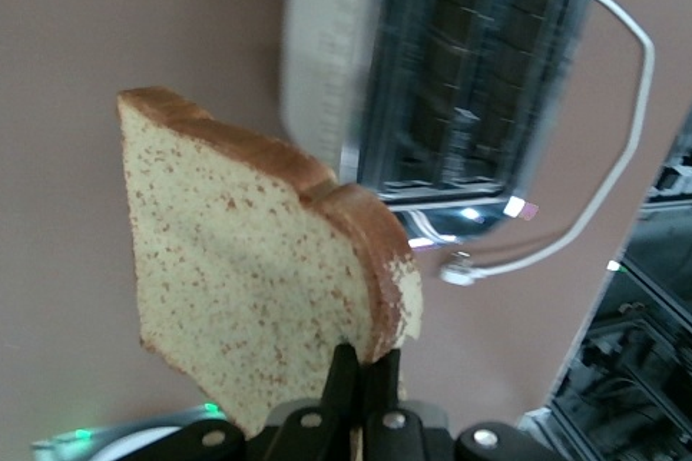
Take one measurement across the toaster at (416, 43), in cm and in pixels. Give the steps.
True size ≈ 22.0 cm
Endpoints: (287, 5), (563, 87)
Apparent size = sqrt((563 - 287)^2 + (87 - 5)^2) = 288 px
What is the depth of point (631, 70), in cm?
66.0
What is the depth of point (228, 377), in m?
0.195
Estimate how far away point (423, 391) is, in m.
0.829
